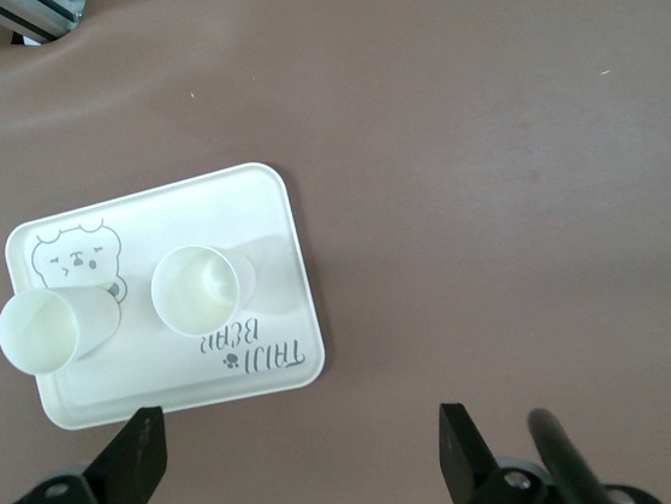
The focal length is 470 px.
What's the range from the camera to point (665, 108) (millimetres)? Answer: 404mm
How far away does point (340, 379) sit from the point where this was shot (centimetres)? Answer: 45.5cm
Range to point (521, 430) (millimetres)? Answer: 436mm
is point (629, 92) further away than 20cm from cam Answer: yes
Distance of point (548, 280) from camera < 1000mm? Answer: yes
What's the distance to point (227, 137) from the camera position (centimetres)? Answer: 45.4cm
